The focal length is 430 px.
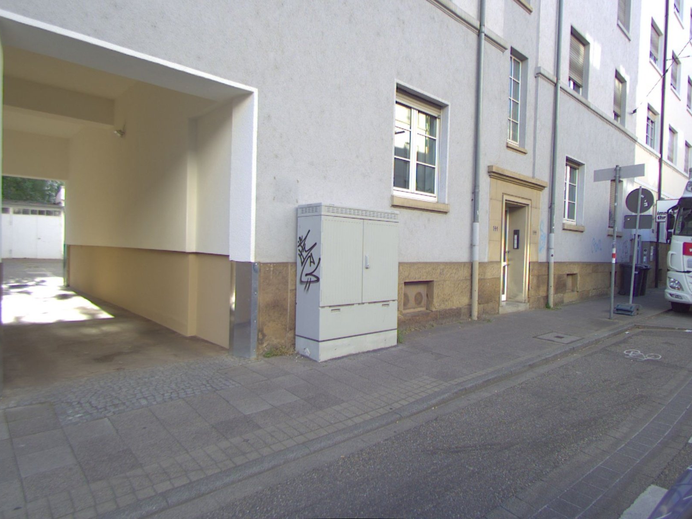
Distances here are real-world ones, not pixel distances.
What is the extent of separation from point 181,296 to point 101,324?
59.4 inches

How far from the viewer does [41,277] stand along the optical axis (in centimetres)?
1501

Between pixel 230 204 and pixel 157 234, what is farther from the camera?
pixel 157 234

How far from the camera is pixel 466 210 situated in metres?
8.10

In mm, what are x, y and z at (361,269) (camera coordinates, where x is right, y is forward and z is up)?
(210, 5534, -120)

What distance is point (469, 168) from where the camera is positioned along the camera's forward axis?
808cm

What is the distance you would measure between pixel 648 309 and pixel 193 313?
35.3ft

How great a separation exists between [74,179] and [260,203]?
956 cm

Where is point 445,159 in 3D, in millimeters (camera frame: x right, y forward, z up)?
(1804, 7705, 1736)

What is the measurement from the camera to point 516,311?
9.27 m

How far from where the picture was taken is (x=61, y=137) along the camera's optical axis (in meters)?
12.5

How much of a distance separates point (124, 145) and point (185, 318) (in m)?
4.11

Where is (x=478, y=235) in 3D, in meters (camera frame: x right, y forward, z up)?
(2.55, 8.18, 0.46)

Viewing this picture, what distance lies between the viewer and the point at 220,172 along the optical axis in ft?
18.8

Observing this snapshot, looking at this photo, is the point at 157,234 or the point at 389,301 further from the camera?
the point at 157,234

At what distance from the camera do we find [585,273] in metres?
12.3

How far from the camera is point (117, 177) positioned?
29.1ft

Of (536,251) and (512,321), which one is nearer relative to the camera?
(512,321)

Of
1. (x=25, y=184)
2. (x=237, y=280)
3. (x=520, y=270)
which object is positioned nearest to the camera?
(x=237, y=280)

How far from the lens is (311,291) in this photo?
530 centimetres

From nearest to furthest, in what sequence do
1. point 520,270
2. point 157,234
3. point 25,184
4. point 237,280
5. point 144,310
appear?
point 237,280 → point 157,234 → point 144,310 → point 520,270 → point 25,184

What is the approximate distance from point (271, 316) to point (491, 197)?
217 inches

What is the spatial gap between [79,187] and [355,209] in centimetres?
941
